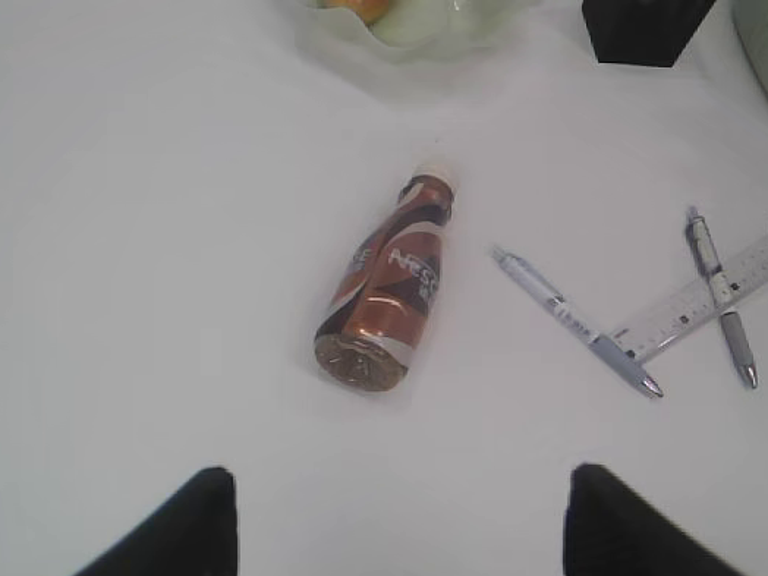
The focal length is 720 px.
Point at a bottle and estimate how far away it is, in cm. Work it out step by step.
Pixel: (367, 340)
Opposite edges: (353, 255), (434, 294)
Apparent size = √((434 - 353)² + (294 - 255)²) = 90 px
Real size ≈ 5.4 cm
Distance = focal length × real size / apparent size = 720 × 5.4 / 90 = 43.2 cm
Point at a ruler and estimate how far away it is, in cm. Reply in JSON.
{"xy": [650, 333], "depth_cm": 49.8}
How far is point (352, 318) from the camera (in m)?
0.402
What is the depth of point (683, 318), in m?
0.504
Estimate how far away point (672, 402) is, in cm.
47.9
